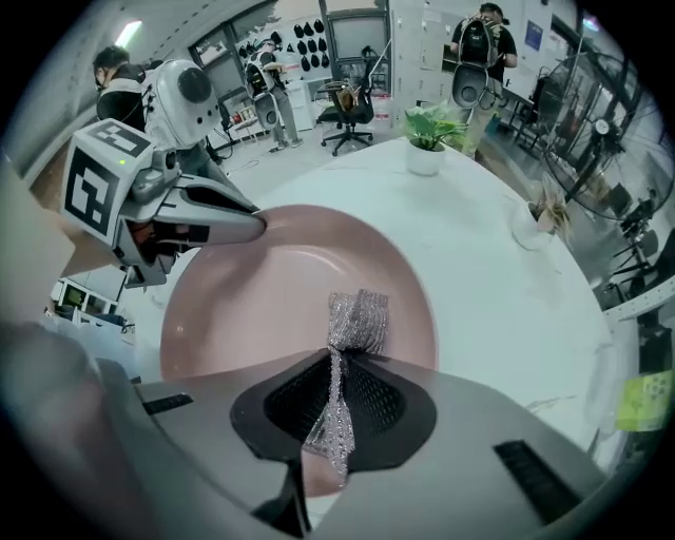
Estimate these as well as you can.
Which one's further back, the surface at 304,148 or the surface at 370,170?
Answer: The surface at 304,148 is the farther one.
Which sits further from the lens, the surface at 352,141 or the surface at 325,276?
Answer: The surface at 352,141, by depth.
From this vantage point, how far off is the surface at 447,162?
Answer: Approximately 218 mm.
